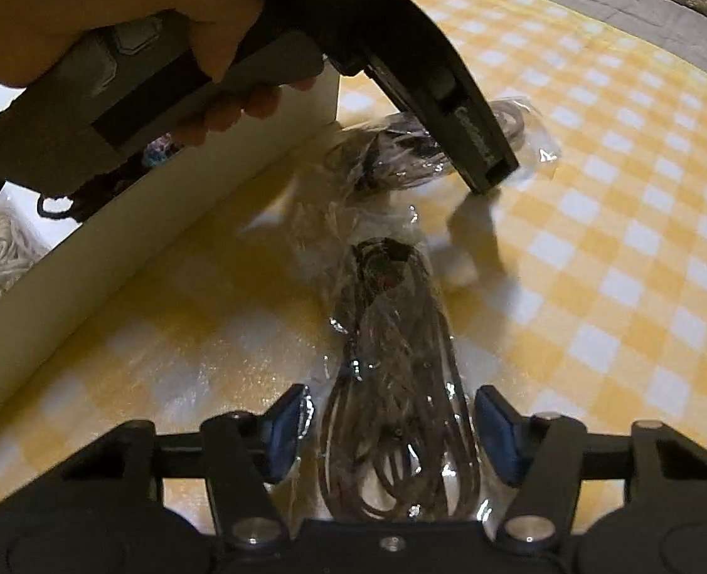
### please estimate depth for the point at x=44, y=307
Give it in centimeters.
16cm or so.

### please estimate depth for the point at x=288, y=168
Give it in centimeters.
24cm or so.

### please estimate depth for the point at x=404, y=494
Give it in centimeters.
13cm or so.

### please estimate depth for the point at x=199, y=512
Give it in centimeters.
14cm or so.

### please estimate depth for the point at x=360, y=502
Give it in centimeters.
13cm or so.

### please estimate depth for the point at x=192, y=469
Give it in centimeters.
9cm or so.

